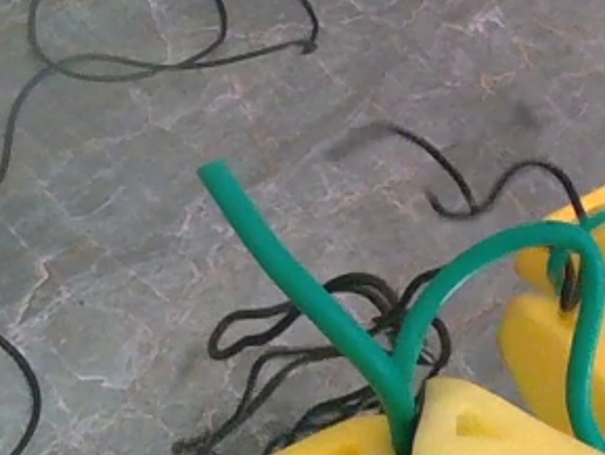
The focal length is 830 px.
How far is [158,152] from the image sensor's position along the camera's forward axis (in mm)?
265

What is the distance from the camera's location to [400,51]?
0.32 meters

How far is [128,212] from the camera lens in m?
0.26

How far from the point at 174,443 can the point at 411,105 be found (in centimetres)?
15.1

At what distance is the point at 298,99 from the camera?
0.29 metres

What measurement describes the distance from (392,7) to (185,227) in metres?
0.14

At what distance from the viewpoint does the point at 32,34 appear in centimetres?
26.3

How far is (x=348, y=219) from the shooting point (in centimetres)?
28.2

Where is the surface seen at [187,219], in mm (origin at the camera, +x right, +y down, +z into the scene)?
(-35, -3, 261)

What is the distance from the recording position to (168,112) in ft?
0.90

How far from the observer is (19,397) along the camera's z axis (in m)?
0.23

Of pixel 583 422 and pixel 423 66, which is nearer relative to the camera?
pixel 583 422

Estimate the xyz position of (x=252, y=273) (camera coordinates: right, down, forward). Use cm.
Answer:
(-1.5, 1.4, 26.2)

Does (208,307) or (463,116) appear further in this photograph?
(463,116)

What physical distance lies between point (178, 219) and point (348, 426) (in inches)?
7.09

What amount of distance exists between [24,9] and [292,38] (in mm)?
92

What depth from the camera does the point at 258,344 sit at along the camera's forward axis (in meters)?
0.25

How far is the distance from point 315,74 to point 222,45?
35 millimetres

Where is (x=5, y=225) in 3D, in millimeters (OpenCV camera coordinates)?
(-82, -1, 240)

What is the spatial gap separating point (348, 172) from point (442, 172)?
0.04 meters

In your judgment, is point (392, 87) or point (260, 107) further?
point (392, 87)

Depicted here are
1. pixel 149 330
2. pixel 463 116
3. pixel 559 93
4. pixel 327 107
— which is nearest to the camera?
pixel 149 330

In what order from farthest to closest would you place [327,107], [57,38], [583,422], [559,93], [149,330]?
1. [559,93]
2. [327,107]
3. [57,38]
4. [149,330]
5. [583,422]
